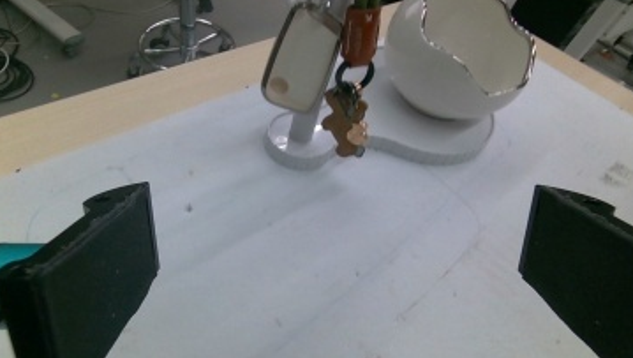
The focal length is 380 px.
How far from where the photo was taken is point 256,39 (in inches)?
61.92

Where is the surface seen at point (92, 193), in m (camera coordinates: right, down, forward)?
(-0.156, 0.010, 0.259)

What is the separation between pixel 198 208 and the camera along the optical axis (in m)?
0.272

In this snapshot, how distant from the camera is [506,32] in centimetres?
37.5

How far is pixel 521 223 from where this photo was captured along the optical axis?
1.084 feet

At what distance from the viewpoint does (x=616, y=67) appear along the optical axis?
2119mm

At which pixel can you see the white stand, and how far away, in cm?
(300, 143), 31.6 cm

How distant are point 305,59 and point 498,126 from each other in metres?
0.266

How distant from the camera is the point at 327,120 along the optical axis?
293mm

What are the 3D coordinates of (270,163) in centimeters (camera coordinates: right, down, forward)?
(-3.8, -1.3, 31.4)

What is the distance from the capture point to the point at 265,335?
0.743 ft

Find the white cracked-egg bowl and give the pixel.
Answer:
(459, 46)

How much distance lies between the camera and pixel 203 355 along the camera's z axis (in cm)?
21.2

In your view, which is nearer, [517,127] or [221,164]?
[221,164]

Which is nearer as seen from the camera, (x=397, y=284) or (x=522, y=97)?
(x=397, y=284)

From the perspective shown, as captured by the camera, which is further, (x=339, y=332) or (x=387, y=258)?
(x=387, y=258)

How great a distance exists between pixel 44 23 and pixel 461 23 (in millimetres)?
1409

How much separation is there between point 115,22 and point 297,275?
1554mm

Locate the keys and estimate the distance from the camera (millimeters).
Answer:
[314,64], 245 millimeters

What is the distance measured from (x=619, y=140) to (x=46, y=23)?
1557mm
